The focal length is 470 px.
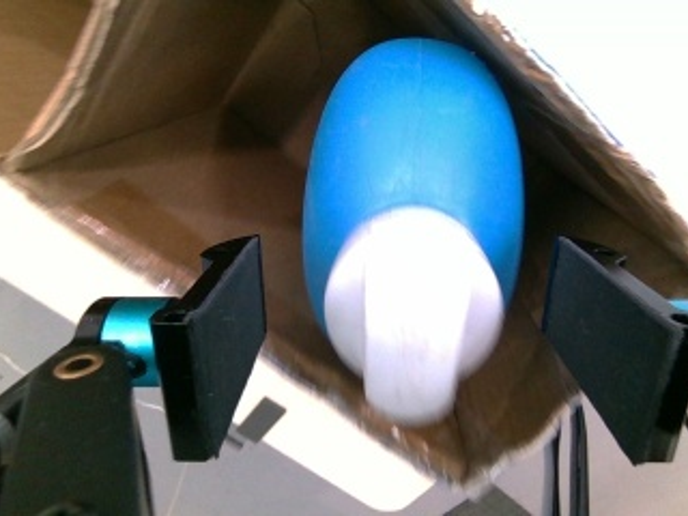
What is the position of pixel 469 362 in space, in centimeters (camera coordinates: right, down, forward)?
(2.2, 1.8, 8.0)

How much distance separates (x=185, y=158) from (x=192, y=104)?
4.1 centimetres

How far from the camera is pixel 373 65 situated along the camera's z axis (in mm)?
109

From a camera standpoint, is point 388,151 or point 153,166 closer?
point 388,151

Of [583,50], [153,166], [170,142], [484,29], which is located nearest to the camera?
[484,29]

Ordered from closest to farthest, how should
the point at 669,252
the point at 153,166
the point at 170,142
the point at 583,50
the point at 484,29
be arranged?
1. the point at 484,29
2. the point at 669,252
3. the point at 153,166
4. the point at 170,142
5. the point at 583,50

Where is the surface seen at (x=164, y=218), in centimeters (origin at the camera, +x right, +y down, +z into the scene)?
(-5.2, -1.2, 13.8)

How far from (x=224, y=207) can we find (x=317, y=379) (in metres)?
0.074

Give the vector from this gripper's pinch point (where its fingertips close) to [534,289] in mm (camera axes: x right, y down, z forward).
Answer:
(57, 4, 60)

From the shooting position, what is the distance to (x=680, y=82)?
238mm

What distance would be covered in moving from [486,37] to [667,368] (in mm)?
72

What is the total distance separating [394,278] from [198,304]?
31mm

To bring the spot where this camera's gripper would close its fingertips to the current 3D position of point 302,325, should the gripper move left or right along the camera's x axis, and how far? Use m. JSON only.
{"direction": "left", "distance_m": 0.027}

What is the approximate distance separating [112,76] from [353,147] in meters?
0.067

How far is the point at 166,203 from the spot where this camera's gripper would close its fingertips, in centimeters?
8.0

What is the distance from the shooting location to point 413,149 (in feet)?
0.284

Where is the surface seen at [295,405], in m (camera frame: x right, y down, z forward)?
(-0.037, 0.114, 0.362)

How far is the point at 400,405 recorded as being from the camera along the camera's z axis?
0.081 m

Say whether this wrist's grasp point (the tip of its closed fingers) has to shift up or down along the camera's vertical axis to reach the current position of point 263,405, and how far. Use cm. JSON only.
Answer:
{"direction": "down", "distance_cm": 10.7}

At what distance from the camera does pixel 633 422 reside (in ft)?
0.247

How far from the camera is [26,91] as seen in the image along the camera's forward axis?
140mm

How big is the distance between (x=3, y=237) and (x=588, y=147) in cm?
35.8

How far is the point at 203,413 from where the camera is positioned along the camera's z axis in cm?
7.5

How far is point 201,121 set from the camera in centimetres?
21.5

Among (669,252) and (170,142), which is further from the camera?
(170,142)

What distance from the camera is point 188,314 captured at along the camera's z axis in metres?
0.072
